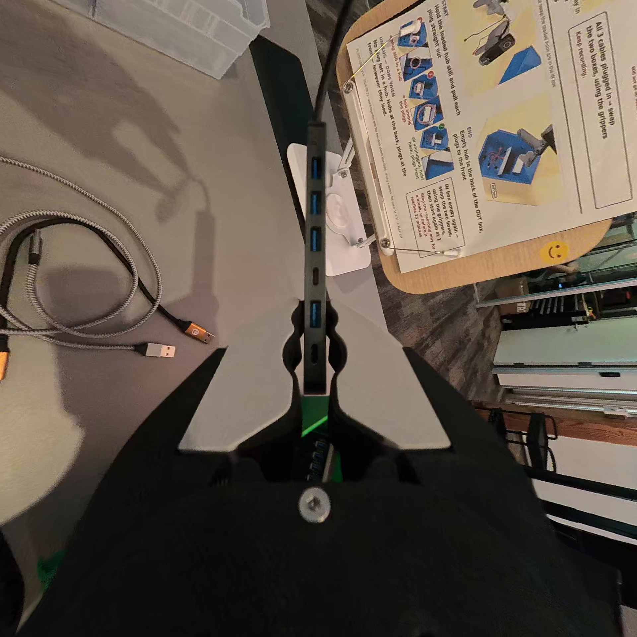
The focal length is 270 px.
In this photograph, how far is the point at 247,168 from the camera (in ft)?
1.233

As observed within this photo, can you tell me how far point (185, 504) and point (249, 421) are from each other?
2.2 centimetres

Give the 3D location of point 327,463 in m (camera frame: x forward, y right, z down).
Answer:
(0.345, 0.012, 0.187)

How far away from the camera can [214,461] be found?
0.062 meters

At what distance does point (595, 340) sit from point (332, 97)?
446.2 centimetres

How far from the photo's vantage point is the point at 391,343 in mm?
98

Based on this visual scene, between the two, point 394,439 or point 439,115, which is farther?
point 439,115

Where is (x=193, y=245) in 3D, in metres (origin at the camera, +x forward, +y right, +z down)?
(0.311, -0.145, -0.086)

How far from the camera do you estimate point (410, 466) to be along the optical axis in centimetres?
6.1

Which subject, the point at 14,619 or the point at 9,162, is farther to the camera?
the point at 9,162

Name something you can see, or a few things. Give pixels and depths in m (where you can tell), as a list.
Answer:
- white stand (341, 213): 0.498 m
- silver plug (160, 351): 0.270 m
- clear plastic bin (193, 31)
- wooden board (504, 257): 0.315 m
- slim dark grey USB hub (315, 238): 0.126 m
- orange plug (196, 332): 0.292 m

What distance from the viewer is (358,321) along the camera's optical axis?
0.110 metres

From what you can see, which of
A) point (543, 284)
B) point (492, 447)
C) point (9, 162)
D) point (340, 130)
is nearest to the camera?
point (492, 447)

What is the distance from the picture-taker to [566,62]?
260 mm

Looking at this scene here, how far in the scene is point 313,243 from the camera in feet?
0.413

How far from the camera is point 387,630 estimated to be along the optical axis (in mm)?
37

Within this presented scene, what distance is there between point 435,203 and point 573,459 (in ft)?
17.631

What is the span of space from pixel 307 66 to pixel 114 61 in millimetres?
351
